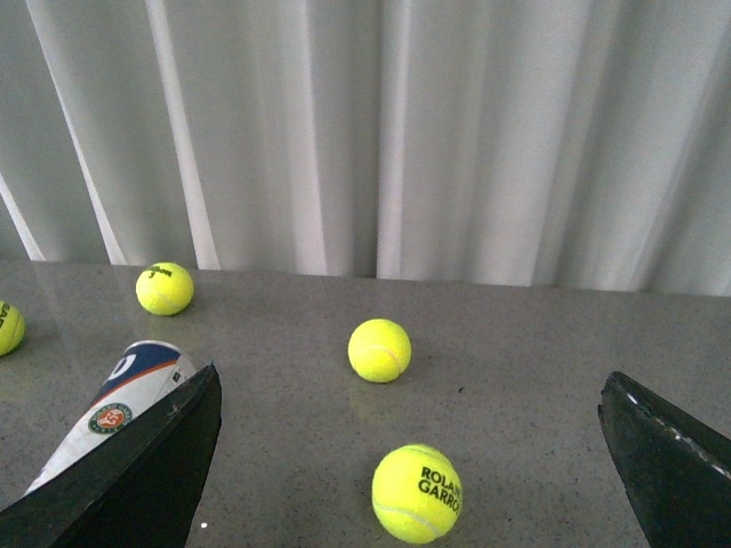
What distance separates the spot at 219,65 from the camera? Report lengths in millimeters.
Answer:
553
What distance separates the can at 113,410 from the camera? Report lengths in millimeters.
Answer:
344
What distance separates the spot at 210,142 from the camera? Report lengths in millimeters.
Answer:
593
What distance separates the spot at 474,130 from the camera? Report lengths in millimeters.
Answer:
587
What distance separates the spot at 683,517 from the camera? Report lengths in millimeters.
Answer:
77
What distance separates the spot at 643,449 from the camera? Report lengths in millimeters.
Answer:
85
